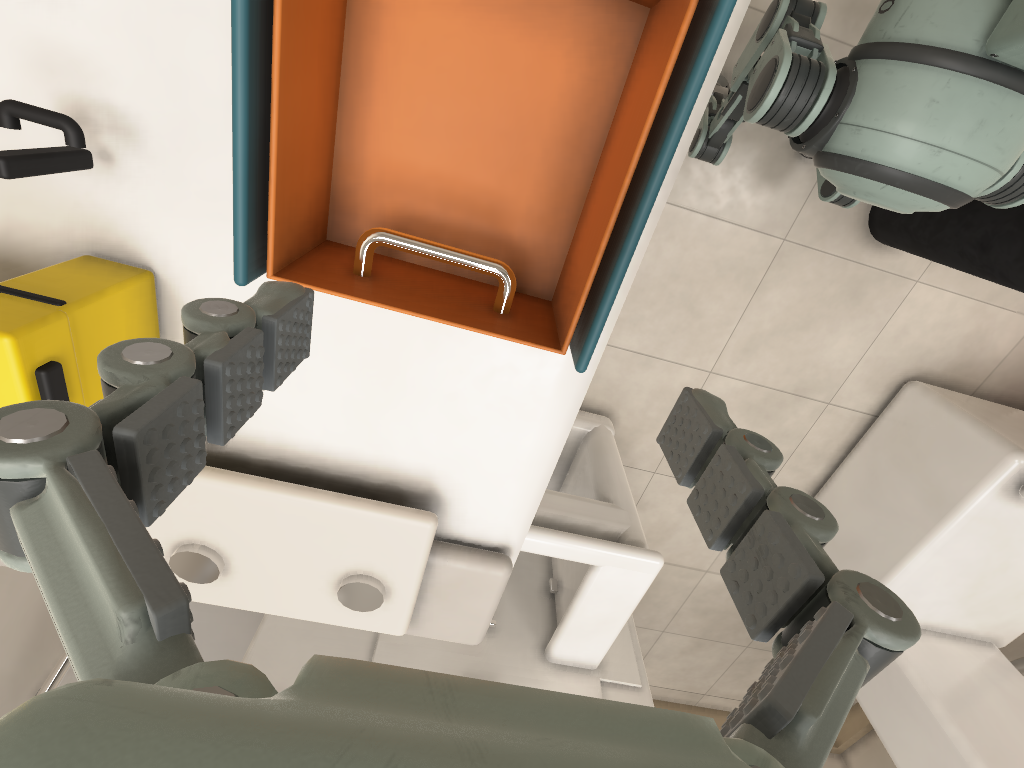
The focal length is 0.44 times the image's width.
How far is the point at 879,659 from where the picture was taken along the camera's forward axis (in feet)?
0.28

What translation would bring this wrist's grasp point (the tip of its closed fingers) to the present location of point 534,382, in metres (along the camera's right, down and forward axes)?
(0.025, 0.003, 0.296)

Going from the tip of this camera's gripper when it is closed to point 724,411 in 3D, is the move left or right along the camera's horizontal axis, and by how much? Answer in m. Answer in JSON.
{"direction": "right", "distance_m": 0.068}

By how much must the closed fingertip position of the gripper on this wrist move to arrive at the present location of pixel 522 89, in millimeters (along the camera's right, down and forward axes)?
(11, -194, 169)

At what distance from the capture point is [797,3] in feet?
2.27

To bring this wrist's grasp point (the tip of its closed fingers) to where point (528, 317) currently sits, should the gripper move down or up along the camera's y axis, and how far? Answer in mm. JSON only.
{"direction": "up", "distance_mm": 44}

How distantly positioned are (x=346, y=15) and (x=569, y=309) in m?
0.23

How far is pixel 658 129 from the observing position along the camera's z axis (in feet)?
0.83

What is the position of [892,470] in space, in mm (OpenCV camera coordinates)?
(1106, 251, 1373)

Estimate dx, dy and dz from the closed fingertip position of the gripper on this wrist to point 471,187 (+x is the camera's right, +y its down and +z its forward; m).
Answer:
(-0.026, -0.141, 0.199)

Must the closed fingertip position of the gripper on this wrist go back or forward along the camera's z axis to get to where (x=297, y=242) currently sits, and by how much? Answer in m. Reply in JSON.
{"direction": "forward", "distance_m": 0.162}

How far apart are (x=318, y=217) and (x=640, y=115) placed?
22.6 centimetres

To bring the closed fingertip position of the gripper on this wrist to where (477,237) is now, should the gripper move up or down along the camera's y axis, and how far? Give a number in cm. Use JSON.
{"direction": "up", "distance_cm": 10.9}

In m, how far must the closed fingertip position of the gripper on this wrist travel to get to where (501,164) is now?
0.25

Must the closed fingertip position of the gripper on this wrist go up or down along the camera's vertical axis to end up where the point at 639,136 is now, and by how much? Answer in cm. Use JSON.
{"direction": "up", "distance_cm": 12.7}

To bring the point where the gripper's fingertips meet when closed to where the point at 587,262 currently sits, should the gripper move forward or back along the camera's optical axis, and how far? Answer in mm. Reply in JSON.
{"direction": "forward", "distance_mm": 148}

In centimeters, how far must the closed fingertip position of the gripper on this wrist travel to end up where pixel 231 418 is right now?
7.5

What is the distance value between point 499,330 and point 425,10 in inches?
8.10

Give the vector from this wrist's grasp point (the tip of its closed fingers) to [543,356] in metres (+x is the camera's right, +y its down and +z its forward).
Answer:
(0.033, -0.021, 0.282)

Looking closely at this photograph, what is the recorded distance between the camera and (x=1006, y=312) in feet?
4.29
